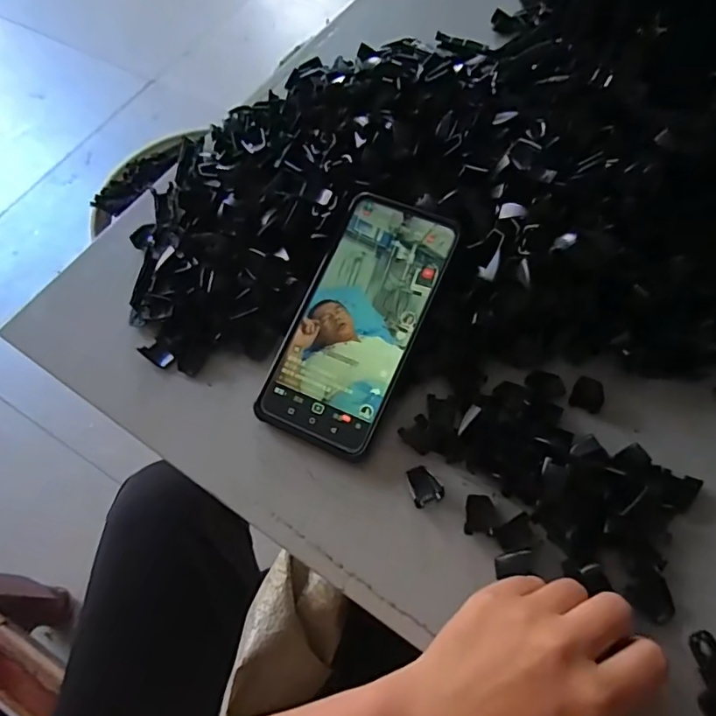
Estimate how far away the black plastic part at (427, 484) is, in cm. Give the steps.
Opposite edges: (418, 466), (430, 503)
Actual span across the line of sight ≈ 2.3 cm
Span in the image = √((430 - 418)² + (503 - 466)²) = 39 px
Focal length ≈ 540 px
Depth = focal length × actual span / span in the image = 540 × 2.3 / 39 = 31.8 cm
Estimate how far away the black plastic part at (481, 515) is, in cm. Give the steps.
Opposite edges: (482, 494), (482, 534)
Actual span across the line of sight ≈ 2.3 cm
Span in the image = 534 - 494 = 40 px
Depth = focal length × actual span / span in the image = 540 × 2.3 / 40 = 31.1 cm
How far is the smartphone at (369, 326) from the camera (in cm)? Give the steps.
Opposite edges: (409, 205), (305, 440)
Actual span across the line of sight ≈ 16.6 cm
Span in the image = √((409 - 305)² + (440 - 205)²) = 257 px
Depth = focal length × actual span / span in the image = 540 × 16.6 / 257 = 34.9 cm
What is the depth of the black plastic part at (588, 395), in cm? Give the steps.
Opposite edges: (572, 388), (604, 401)
Actual span across the line of sight ≈ 2.2 cm
Span in the image = √((604 - 572)² + (401 - 388)²) = 35 px
Depth = focal length × actual span / span in the image = 540 × 2.2 / 35 = 33.9 cm
